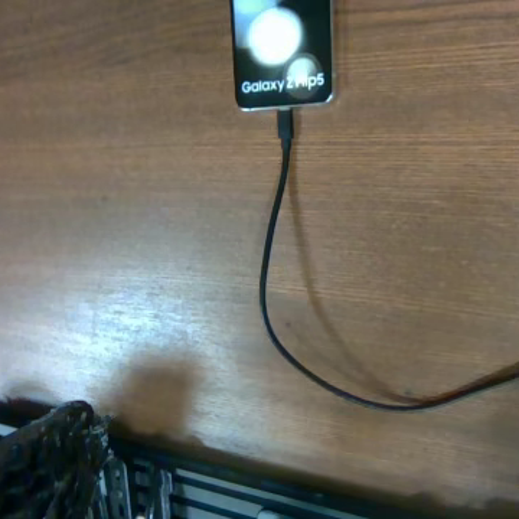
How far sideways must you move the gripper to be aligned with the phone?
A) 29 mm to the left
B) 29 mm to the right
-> A)
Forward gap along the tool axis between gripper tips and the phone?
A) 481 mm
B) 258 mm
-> B)
